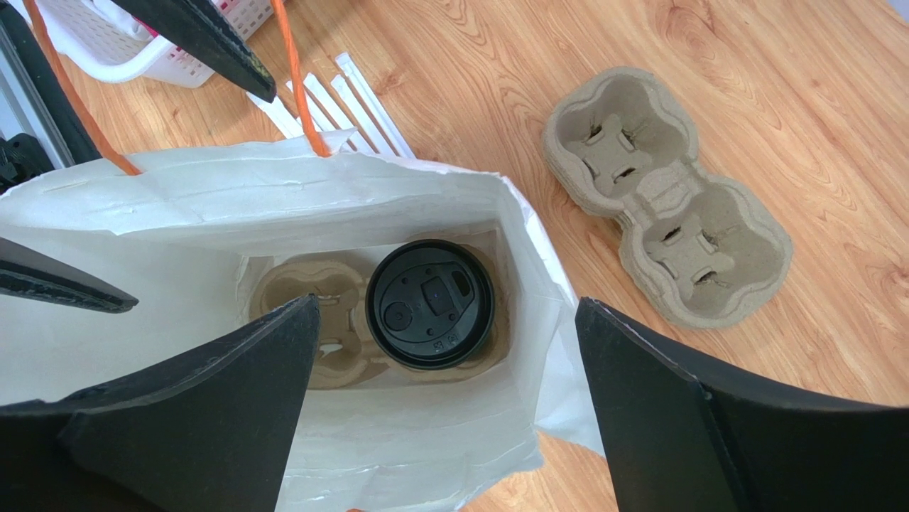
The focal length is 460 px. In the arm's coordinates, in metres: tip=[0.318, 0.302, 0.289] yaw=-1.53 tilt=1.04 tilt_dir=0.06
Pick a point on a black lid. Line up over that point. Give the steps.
Black lid: pixel (429, 304)
Spot straight below the gripper: (461, 316)
Error right in the picture ≈ -0.021 m
Error up in the picture ≈ 0.008 m
Picture right, in the arm's axes = (cos(yaw), sin(yaw)) = (cos(-1.53), sin(-1.53)) = (0.041, -0.999)
Picture up, in the arm's axes = (-sin(yaw), cos(yaw)) = (0.999, 0.041)
Move = error right × picture right + error up × picture up = -0.021 × (0.041, -0.999) + 0.008 × (0.999, 0.041) = (0.007, 0.021) m
Goal = tip + move = (0.318, 0.302) + (0.007, 0.021) = (0.325, 0.323) m
Distance to move = √(0.007² + 0.021²) = 0.022 m
Already lined up (within 0.02 m)? 0.022 ≥ 0.02, so no
